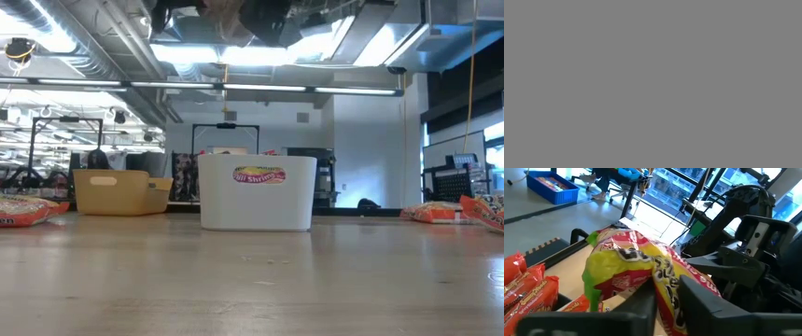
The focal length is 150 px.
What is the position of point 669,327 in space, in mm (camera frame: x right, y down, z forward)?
(9, 43, 87)

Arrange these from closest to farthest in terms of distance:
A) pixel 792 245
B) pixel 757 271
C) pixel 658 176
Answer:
pixel 757 271, pixel 792 245, pixel 658 176

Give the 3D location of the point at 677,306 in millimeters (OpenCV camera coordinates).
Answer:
(14, 31, 88)

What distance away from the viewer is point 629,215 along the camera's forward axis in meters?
2.699

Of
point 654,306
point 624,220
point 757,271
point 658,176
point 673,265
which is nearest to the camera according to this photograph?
point 654,306

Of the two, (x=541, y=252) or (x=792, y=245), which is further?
(x=541, y=252)

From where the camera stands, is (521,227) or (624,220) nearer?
(624,220)

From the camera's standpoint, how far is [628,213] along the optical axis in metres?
2.701

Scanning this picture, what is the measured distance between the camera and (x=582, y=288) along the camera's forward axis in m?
0.458

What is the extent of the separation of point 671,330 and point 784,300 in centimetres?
15.9

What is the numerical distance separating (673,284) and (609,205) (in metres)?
3.034

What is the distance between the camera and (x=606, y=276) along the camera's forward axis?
0.086 m

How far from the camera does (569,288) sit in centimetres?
44.1

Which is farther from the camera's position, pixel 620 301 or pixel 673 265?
pixel 620 301

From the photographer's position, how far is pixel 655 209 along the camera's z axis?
10.958ft

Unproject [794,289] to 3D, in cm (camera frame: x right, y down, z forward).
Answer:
(18.4, 4.8, 19.7)

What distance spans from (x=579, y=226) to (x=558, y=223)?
9.66 inches

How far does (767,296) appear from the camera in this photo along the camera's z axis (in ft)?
0.580

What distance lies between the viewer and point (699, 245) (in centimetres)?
59.5

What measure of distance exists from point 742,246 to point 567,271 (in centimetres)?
47.9

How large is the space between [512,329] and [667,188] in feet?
11.244

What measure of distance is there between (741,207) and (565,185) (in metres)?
2.706

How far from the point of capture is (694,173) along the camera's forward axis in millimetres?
3059
